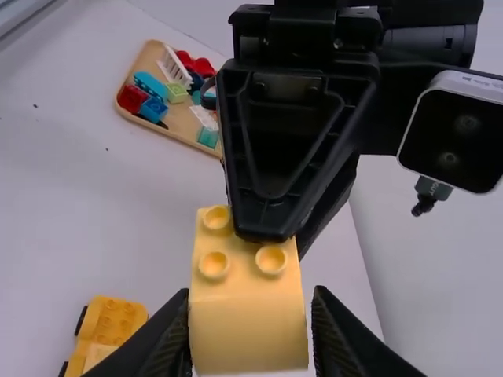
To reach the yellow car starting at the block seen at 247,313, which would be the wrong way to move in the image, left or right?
right
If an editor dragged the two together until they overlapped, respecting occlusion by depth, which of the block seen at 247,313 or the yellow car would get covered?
the yellow car
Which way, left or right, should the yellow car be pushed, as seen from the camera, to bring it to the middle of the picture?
right
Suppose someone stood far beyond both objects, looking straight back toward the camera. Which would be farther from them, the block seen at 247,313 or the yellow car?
the block
